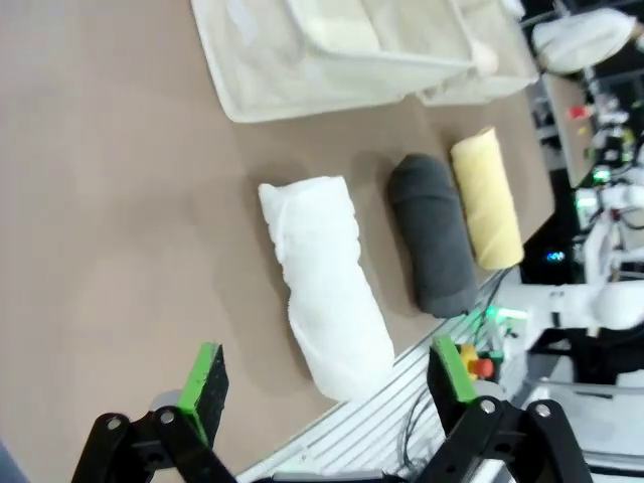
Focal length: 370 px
Prompt: How far from the camera would you say the point at <397, 86> is?
(A) 36.5 centimeters
(B) 23.3 centimeters
Response: A

Prompt: If I'm looking through this camera, how far away is the white towel near <322, 277>?
(A) 30.2 centimeters
(B) 60.6 centimeters
(C) 42.8 centimeters
(D) 21.4 centimeters
Response: A

Prompt: Could you figure out which of the point at <457, 141> and the point at <565, 368> is farther away?
(A) the point at <457, 141>
(B) the point at <565, 368>
Response: B

Prompt: Compare the depth of the point at <521, 305> and the point at <291, 386>; which is closer to the camera?
(A) the point at <291, 386>
(B) the point at <521, 305>
Response: A

Prompt: How much distance separates the camera from the point at <557, 161>?
(A) 74.9 centimeters
(B) 160.5 centimeters
Response: B

